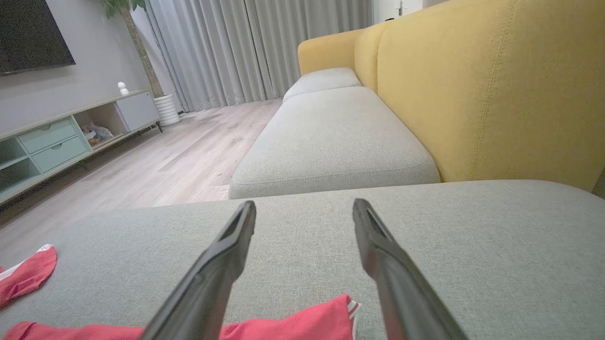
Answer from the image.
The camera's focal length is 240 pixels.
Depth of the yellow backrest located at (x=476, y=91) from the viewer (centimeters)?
47.9 centimeters

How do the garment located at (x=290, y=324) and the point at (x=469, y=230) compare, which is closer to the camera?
the garment located at (x=290, y=324)

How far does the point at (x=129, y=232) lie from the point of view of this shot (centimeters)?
43.7 centimeters

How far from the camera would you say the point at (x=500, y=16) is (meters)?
0.427 meters

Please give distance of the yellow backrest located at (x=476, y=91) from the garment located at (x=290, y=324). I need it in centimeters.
53.5 centimeters

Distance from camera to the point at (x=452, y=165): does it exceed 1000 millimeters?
no

